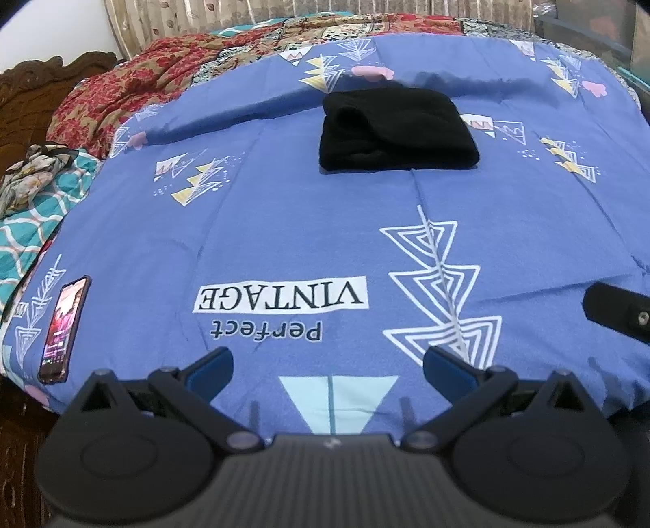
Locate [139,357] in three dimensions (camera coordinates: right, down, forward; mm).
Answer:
(-193, 79, 252)

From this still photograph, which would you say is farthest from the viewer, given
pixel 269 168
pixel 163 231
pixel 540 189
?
pixel 269 168

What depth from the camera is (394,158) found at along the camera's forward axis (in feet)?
1.211

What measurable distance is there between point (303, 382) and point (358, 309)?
3.03 inches

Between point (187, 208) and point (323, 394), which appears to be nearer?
point (323, 394)

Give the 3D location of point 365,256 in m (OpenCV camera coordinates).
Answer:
(0.032, -0.022, 0.291)

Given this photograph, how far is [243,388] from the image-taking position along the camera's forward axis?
0.224m

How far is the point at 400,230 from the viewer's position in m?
0.306

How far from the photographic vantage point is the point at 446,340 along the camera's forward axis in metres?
0.221

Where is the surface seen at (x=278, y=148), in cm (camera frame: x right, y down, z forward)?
(-8.9, -21.6, 46.2)

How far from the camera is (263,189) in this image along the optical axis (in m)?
0.391

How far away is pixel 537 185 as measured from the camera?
1.052 feet

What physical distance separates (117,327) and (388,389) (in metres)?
0.297

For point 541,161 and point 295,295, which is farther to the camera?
point 541,161

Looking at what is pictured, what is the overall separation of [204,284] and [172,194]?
229mm

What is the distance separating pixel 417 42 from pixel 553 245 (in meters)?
0.561

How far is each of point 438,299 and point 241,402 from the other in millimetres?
183

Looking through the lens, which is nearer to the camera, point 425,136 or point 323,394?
point 323,394

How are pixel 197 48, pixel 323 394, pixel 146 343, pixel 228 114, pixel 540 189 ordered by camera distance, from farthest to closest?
pixel 197 48
pixel 228 114
pixel 540 189
pixel 146 343
pixel 323 394

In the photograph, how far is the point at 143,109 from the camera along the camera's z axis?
65.3cm

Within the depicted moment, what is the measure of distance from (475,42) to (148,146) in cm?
85.4

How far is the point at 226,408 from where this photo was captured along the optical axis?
8.49 inches

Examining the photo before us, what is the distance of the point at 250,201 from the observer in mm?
376
